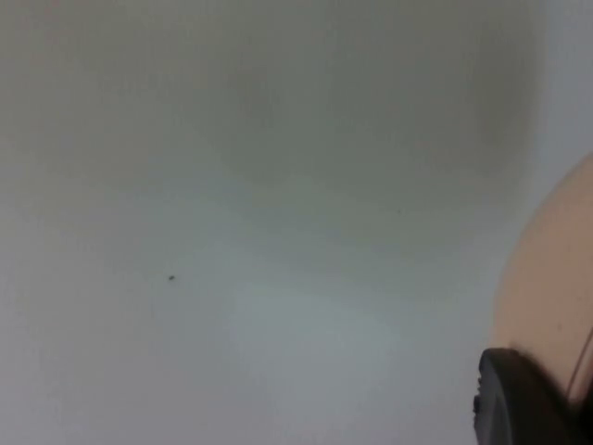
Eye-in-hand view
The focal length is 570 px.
Input: Distance of the point at x=160, y=243 from the lens?
A) 14.9 centimeters
B) 23.7 centimeters
Output: B
Input: Give the depth of the point at x=204, y=292 relative to the camera.
A) 94.2 centimeters
B) 38.5 centimeters
C) 60.2 centimeters
D) 24.6 centimeters
Output: D
Input: How far is the point at x=16, y=188 from where the picture was taken?
A) 11.6 centimeters
B) 21.9 centimeters
C) 6.1 centimeters
D) 41.5 centimeters
Output: B
Input: Give an estimate of the distance between the point at x=170, y=271 and the point at x=16, y=188.
A) 6.6 centimeters
B) 1.4 centimeters
C) 3.1 centimeters
Output: A
Input: what is distance of the point at x=203, y=167 to the camera
A) 23.5 centimeters
B) 13.3 centimeters
C) 73.7 centimeters
D) 41.6 centimeters
Output: A
